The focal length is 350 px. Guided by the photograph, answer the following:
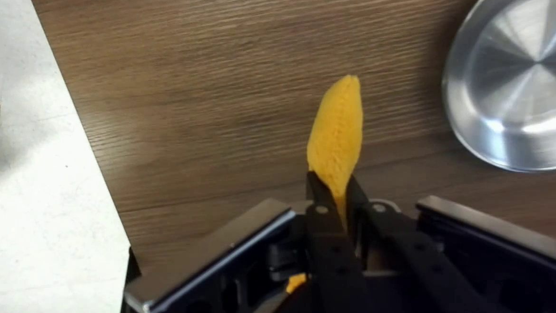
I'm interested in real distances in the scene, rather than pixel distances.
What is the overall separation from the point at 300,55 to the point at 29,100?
1059 millimetres

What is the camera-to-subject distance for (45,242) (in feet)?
3.95

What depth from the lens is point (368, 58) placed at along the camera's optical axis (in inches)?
9.39

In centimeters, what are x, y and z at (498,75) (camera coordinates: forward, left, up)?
(23.4, -14.7, 5.4)

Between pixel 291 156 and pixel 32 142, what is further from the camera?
pixel 32 142

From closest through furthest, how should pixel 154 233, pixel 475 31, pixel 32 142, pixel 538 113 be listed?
pixel 475 31
pixel 538 113
pixel 154 233
pixel 32 142

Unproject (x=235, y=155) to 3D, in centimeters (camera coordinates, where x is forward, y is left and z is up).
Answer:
(27.4, 3.3, 0.1)

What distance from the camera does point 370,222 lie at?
4.77 inches

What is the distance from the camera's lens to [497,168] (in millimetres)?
265

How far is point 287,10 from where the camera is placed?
0.752 feet

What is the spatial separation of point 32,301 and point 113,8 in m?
1.51

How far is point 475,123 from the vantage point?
24.4 cm

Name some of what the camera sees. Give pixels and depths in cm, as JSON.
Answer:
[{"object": "carrot plush toy", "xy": [337, 130], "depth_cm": 15.4}]

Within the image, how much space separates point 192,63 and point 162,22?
33 millimetres

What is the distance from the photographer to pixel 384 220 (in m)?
0.12

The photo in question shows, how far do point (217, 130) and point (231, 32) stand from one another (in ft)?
0.24

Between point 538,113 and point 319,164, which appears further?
point 538,113

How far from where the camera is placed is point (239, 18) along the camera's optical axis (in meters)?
0.23
